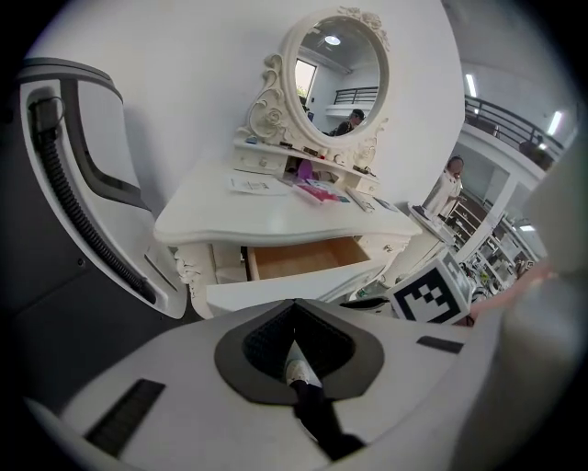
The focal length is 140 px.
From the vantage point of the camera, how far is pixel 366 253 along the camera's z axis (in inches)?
13.61

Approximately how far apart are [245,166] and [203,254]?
301 millimetres

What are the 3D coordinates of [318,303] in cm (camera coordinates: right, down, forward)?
(2.0, 5.2, 9.7)

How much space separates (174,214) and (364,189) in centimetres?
73.8

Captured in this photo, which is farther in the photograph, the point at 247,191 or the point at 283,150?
the point at 283,150

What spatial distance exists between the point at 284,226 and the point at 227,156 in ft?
1.43

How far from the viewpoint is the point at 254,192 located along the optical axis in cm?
31.3

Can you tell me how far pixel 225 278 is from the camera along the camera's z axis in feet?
0.99

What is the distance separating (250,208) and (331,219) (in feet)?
0.61

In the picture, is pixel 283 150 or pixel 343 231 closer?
pixel 343 231

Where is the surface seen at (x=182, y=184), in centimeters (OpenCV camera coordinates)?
(-25.7, -11.8, 26.5)

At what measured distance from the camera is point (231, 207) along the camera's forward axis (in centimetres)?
24.9

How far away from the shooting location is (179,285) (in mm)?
470

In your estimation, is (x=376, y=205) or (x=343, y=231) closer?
(x=343, y=231)

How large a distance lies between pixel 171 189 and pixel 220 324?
65.9cm

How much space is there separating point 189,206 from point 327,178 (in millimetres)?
538

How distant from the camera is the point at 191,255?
0.22 meters

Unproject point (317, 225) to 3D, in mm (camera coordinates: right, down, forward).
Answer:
(53, -18, 284)

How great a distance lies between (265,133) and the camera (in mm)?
438

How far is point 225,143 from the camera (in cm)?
43.6

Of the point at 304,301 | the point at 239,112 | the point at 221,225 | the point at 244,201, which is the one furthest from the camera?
the point at 239,112

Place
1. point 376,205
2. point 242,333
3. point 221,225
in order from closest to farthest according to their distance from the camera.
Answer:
1. point 242,333
2. point 221,225
3. point 376,205

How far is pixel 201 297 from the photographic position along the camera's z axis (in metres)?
0.31
